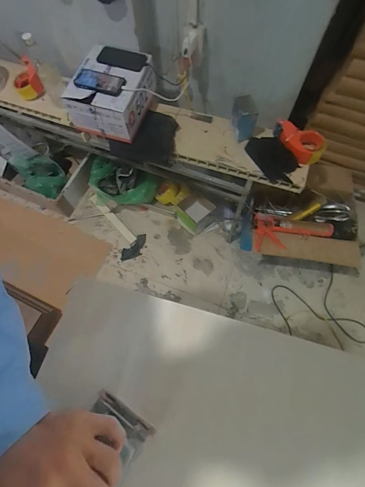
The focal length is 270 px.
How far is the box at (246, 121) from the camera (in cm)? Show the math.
Opposite edges: (245, 94), (245, 141)
Actual size: about 15.4 cm
Size in pixels = 141 - 94 = 47 px
Depth = focal length * actual size / size in pixels = 270 * 15.4 / 47 = 88.5 cm
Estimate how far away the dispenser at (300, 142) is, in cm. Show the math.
Opposite edges: (274, 129), (325, 149)
Actual size: about 17.9 cm
Size in pixels = sqrt((325 - 274)^2 + (149 - 129)^2) = 55 px
Depth = focal length * actual size / size in pixels = 270 * 17.9 / 55 = 87.9 cm
